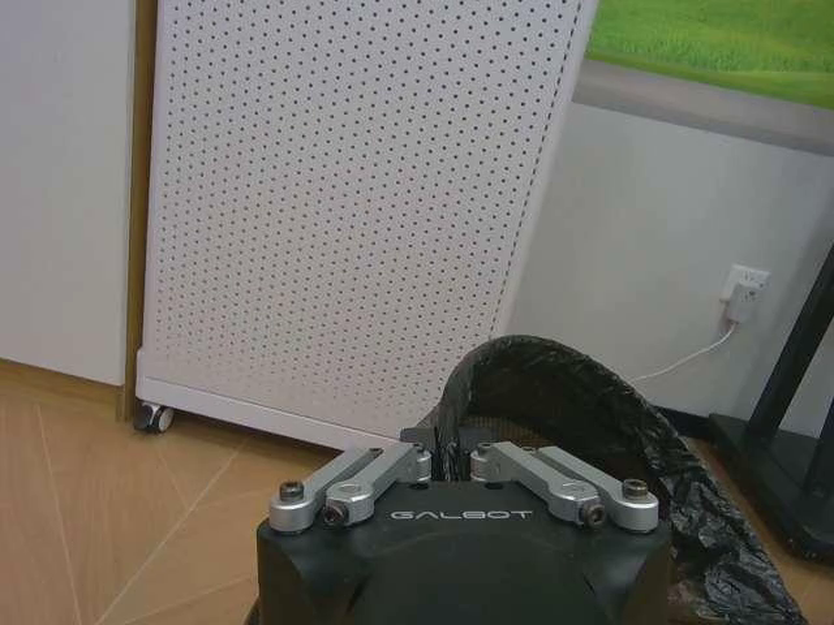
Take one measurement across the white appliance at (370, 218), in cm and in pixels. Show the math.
Physical span: about 52.3 cm
Opposite edges: (150, 205), (532, 228)
Span in the image = sqrt((532 - 150)^2 + (228 - 205)^2) = 383 px
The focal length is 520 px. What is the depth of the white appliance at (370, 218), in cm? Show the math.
Depth = focal length * physical span / span in the image = 520 * 52.3 / 383 = 71.0 cm
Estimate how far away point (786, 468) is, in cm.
100.3
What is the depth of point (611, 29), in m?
1.004
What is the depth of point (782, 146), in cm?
104.0
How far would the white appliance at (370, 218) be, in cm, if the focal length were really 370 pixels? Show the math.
Depth = focal length * physical span / span in the image = 370 * 52.3 / 383 = 50.5 cm
